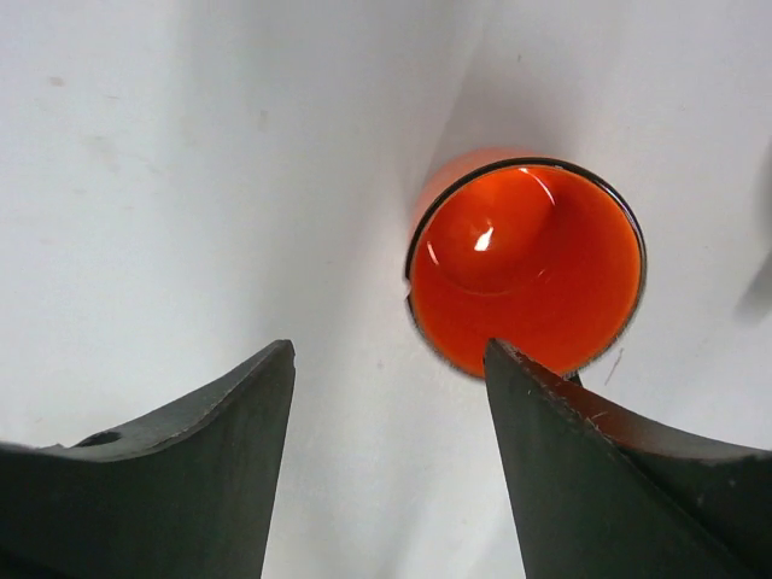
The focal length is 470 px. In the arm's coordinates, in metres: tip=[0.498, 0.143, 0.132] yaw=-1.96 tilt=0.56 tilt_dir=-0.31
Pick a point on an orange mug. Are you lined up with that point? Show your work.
Orange mug: at (526, 252)
Going straight down, the gripper lands at: (400, 254)
Gap right in the picture ≈ 0.067 m
Gap up in the picture ≈ 0.003 m
Picture right, in the arm's axes = (cos(yaw), sin(yaw)) = (cos(-1.96), sin(-1.96)) = (-0.379, -0.925)
Picture up, in the arm's axes = (-sin(yaw), cos(yaw)) = (0.925, -0.379)
Move = gap right × picture right + gap up × picture up = 0.067 × (-0.379, -0.925) + 0.003 × (0.925, -0.379) = (-0.023, -0.063) m
Target = tip + move = (0.498, 0.143) + (-0.023, -0.063) = (0.475, 0.080) m
Length of the move = √((-0.023)² + (-0.063)²) = 0.067 m
Lined up (within 0.02 m)? 0.067 ≥ 0.02, so no
